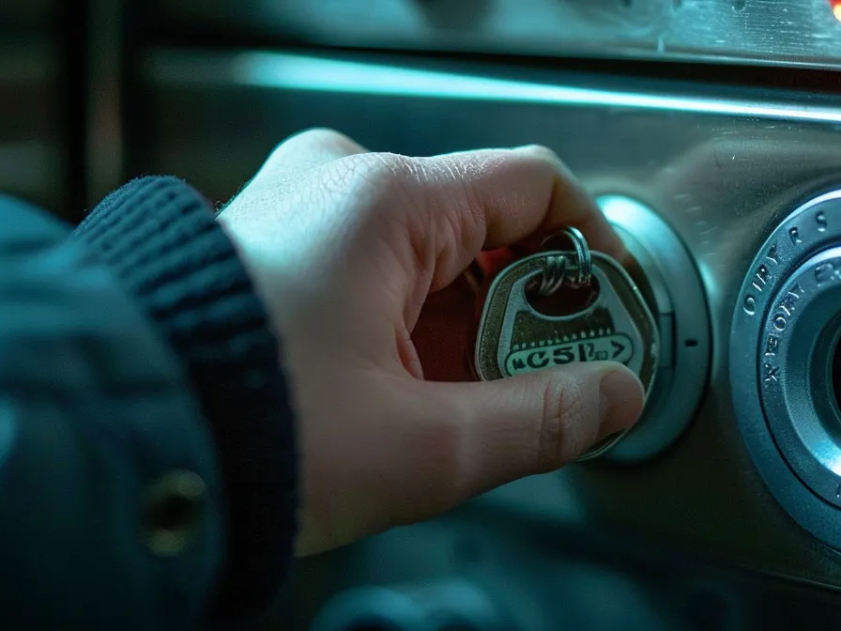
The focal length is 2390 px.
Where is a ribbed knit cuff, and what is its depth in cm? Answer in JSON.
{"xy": [218, 365], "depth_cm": 55.5}
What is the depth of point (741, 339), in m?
0.619
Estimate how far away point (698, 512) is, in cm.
64.0
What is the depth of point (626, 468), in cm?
65.8
